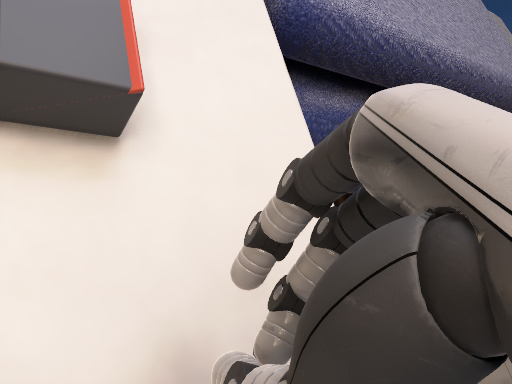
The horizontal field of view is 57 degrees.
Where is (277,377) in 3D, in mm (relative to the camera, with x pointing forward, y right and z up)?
(154, 7, -60)

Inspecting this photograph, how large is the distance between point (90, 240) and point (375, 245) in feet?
0.882

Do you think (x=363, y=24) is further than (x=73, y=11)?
Yes

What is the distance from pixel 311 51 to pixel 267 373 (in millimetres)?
778

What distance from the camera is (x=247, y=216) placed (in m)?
0.425

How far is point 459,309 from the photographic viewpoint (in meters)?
0.094

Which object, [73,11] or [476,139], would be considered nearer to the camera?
[476,139]

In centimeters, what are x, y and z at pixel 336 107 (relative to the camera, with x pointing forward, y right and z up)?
(99.0, 16.8, 17.7)

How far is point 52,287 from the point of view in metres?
0.305

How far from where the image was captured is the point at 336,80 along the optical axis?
3.428 feet

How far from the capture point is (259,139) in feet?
1.602

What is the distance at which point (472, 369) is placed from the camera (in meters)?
0.099

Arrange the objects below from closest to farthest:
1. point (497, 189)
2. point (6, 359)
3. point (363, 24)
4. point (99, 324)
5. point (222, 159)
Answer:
1. point (497, 189)
2. point (6, 359)
3. point (99, 324)
4. point (222, 159)
5. point (363, 24)

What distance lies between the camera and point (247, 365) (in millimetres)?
182

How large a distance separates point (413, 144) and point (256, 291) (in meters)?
0.282

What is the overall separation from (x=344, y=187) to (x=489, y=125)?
9.1 centimetres

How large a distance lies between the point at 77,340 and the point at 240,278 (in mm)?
124

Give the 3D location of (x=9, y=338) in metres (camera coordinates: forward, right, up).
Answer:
(0.277, -0.144, -0.086)

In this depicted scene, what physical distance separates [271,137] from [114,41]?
0.637 ft

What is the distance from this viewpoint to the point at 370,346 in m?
0.104

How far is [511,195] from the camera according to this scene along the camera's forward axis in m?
0.091

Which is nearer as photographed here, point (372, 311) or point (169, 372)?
point (372, 311)

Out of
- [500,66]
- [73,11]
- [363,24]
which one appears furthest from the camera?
[500,66]
